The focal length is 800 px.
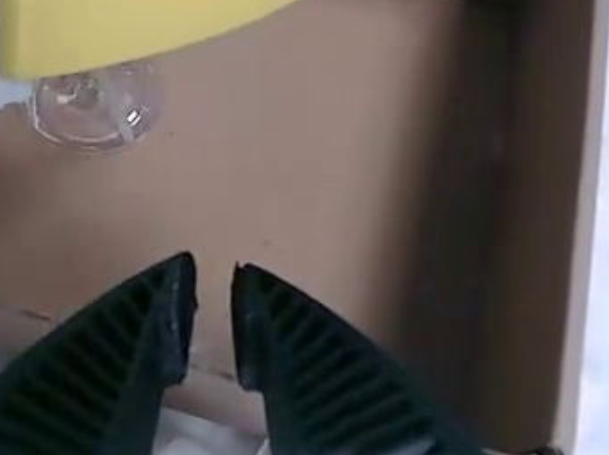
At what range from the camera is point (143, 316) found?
0.394 ft

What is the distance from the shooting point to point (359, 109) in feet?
0.834

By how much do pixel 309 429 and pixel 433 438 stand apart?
0.014 m

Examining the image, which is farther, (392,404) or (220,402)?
(220,402)

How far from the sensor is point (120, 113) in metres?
0.238

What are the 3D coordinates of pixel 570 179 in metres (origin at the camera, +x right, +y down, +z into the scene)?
(0.060, -0.011, 0.187)

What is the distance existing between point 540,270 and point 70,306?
0.118 metres

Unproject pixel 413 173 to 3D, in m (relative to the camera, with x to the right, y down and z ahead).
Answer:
(0.033, -0.016, 0.246)

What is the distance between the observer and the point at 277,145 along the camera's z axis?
24.3 cm

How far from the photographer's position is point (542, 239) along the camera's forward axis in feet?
0.629

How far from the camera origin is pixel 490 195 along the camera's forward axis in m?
0.247

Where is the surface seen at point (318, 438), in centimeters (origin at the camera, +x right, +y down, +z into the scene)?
(0.2, 2.5, 9.7)

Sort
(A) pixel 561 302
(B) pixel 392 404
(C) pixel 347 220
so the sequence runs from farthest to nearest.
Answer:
(C) pixel 347 220 > (A) pixel 561 302 > (B) pixel 392 404

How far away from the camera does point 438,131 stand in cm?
25.4

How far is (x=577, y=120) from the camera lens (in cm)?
19.5

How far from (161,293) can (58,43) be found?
44 millimetres

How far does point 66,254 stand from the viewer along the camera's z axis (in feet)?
0.707

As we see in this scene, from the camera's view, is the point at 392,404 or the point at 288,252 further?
the point at 288,252

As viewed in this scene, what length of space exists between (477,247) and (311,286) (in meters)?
0.051

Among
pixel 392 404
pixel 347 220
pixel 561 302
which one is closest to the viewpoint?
pixel 392 404

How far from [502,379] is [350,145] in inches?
3.49

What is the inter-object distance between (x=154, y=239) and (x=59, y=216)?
1.07 inches

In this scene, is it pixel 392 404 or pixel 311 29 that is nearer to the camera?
pixel 392 404
